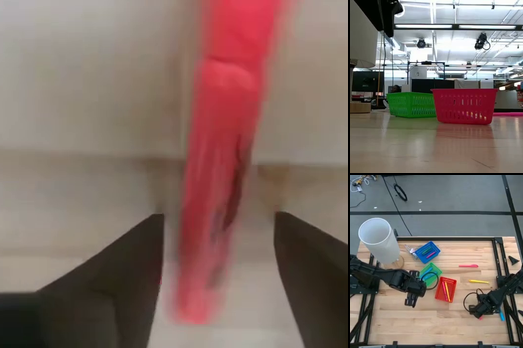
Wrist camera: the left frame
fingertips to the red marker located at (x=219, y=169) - 0.9 in
